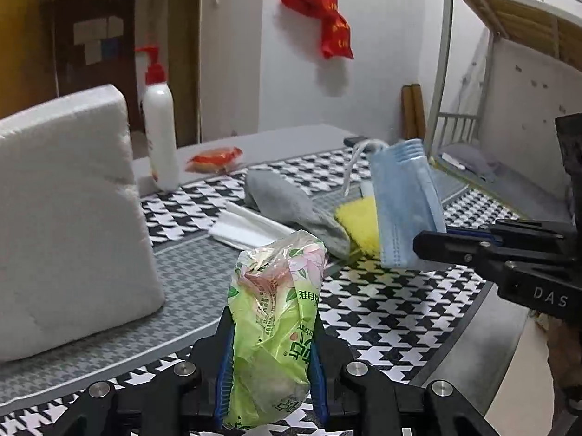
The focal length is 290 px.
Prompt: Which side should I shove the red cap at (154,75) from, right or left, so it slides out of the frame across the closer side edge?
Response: right

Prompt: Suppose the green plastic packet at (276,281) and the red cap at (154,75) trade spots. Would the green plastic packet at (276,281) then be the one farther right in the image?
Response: no

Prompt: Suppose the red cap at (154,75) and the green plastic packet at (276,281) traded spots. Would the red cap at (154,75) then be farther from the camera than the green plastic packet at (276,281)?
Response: no

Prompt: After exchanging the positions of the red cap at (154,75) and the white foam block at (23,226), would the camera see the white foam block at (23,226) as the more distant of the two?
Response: yes

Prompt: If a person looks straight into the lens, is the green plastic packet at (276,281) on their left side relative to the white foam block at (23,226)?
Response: yes

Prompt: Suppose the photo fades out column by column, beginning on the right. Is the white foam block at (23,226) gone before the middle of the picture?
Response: no

